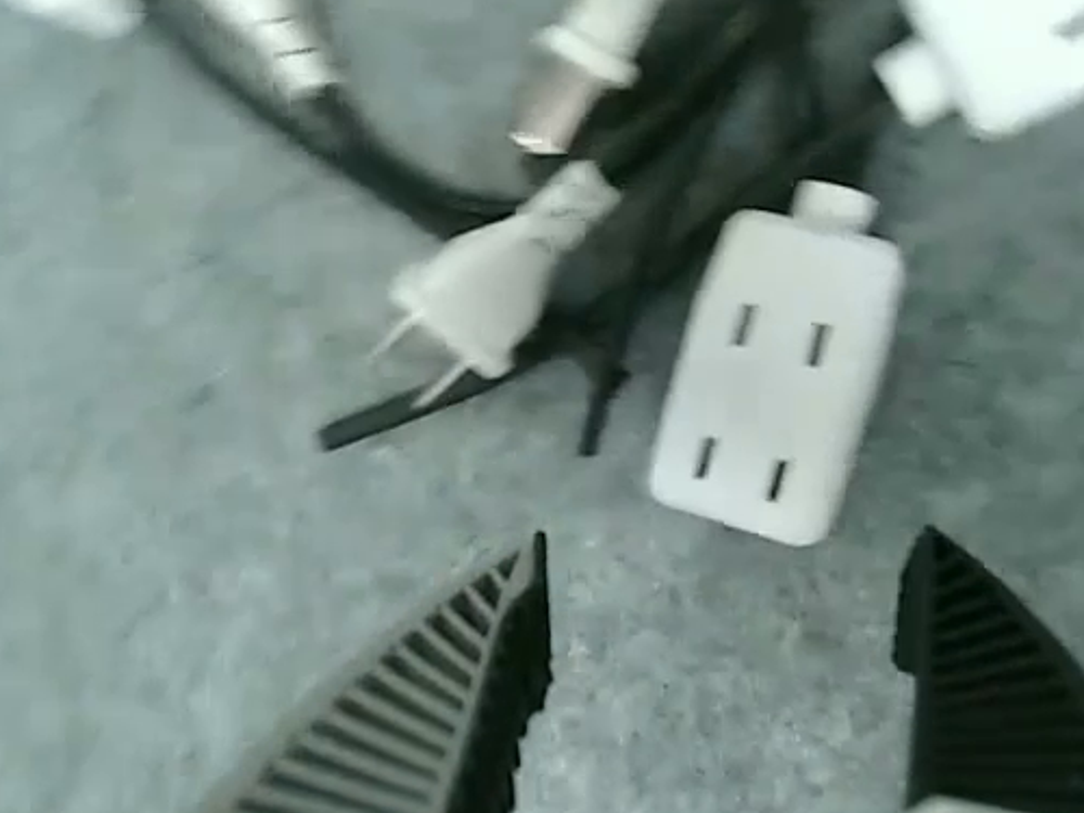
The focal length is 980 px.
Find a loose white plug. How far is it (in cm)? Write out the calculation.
Location: (484, 287)
Endpoints: (469, 230), (533, 328)
Size in pixels = √((533 - 469)² + (328 - 230)²) = 117 px
Physical size ≈ 2.0 cm
Distance = focal length × physical size / size in pixels = 980 × 2.0 / 117 = 16.8 cm
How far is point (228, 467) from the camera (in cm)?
21.9
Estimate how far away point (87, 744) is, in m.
0.239
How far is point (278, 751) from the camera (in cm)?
8.9
